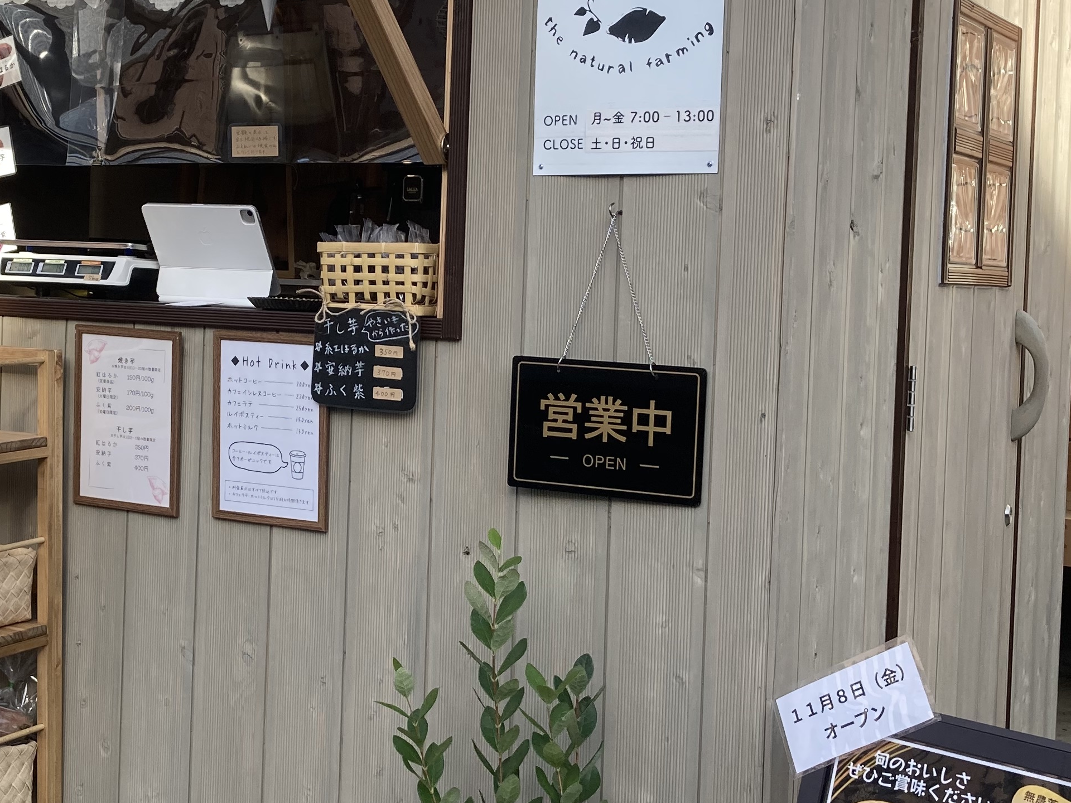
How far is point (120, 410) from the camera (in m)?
3.209
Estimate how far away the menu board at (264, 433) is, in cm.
302.7
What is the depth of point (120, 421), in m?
3.209
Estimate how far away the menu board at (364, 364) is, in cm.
291.1
